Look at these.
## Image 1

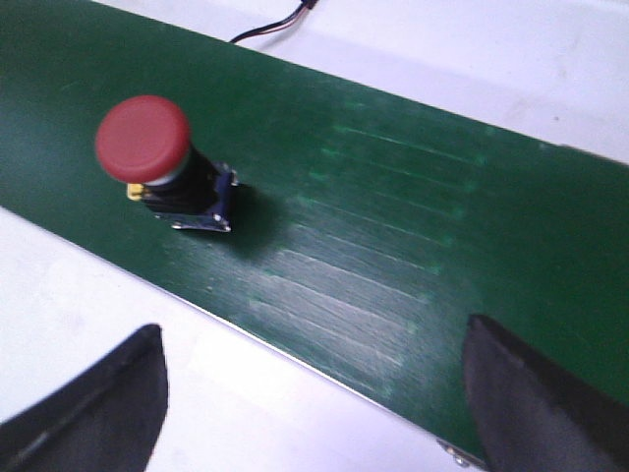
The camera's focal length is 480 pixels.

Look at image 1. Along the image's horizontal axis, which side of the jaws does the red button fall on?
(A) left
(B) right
A
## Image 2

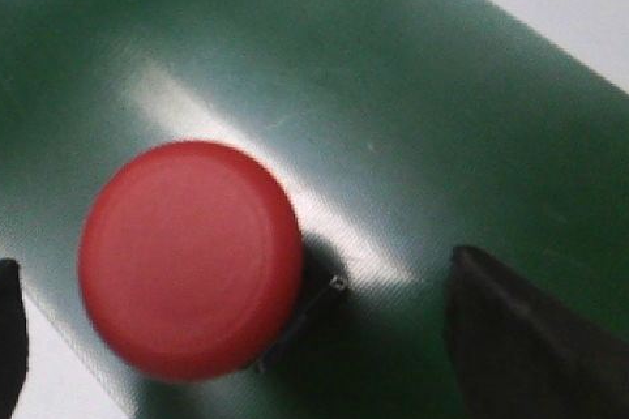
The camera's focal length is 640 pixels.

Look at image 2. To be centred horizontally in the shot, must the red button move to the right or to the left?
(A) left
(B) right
B
